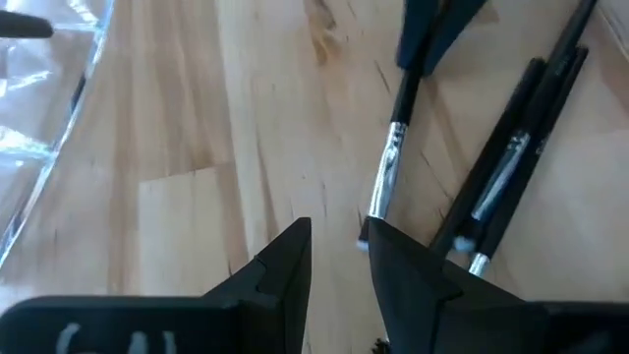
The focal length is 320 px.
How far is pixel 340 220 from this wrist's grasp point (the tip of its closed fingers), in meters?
0.018

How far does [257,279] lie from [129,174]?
0.350ft

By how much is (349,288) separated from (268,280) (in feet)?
0.209

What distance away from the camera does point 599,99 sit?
0.134m

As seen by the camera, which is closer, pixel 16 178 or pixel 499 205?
pixel 499 205

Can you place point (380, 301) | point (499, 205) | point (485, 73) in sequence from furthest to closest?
point (485, 73), point (499, 205), point (380, 301)

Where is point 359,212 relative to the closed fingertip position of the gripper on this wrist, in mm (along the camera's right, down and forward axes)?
(7, -6, 18)

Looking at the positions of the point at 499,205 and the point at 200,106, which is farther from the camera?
the point at 200,106

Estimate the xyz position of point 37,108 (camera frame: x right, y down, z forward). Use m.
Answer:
(-0.135, -0.034, 0.153)

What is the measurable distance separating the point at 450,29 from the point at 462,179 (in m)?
0.063

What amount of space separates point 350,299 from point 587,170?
0.352ft

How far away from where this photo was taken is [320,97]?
0.472ft

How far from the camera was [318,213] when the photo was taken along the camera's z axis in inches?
5.05

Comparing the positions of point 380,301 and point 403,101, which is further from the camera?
point 403,101

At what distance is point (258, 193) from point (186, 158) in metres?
0.037

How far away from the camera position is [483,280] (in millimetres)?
65

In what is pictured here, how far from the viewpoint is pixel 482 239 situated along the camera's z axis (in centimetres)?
11.7

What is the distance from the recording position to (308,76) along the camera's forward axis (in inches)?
5.82

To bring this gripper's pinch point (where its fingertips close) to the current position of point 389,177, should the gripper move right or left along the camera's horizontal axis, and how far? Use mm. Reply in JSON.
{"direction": "right", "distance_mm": 20}

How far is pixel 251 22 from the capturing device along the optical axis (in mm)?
160

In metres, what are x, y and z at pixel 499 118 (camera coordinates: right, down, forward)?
(0.078, -0.026, 0.135)

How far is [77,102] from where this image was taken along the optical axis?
153 mm

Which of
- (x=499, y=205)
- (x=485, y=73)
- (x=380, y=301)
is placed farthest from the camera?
(x=485, y=73)

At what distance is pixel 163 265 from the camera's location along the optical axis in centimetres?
12.6

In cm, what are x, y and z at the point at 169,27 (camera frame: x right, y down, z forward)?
(-7.6, -7.9, 16.3)

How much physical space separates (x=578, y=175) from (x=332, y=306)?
0.110 m

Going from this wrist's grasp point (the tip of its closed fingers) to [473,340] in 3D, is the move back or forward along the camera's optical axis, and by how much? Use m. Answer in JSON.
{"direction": "back", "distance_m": 0.059}
